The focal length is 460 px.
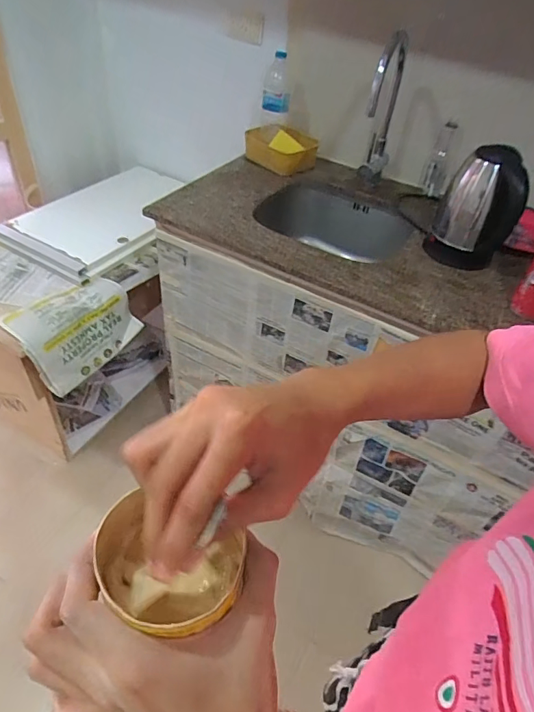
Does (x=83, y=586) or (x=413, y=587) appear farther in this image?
(x=413, y=587)

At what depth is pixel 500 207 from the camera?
0.994 meters

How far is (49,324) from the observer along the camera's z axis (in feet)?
3.831

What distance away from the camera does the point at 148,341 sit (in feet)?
6.822

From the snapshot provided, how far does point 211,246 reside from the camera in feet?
3.664

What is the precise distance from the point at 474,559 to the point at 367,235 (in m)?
1.205

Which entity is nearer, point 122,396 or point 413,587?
point 413,587

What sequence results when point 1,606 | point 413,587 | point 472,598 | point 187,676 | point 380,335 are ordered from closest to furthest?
point 187,676 → point 472,598 → point 380,335 → point 1,606 → point 413,587

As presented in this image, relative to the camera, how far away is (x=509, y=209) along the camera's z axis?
989mm

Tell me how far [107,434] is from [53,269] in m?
0.624

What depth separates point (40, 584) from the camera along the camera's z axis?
1.341 metres

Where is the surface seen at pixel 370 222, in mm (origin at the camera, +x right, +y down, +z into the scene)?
(319, -414, 1426)

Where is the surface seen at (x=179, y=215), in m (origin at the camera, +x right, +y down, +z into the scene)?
(-0.215, -0.345, 1.134)

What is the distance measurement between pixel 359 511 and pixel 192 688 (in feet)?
4.095

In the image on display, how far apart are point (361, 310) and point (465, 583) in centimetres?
66.9

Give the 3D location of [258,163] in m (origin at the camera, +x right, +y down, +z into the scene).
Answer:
(-0.027, -0.598, 1.431)

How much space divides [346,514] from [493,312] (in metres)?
0.782

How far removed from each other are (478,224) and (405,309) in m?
0.296

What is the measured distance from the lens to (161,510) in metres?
0.237

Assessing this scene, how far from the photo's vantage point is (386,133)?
1.382m

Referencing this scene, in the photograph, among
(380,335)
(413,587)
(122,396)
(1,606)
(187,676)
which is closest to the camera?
(187,676)

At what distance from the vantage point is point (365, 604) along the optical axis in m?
1.402

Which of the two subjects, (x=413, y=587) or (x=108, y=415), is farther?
(x=108, y=415)
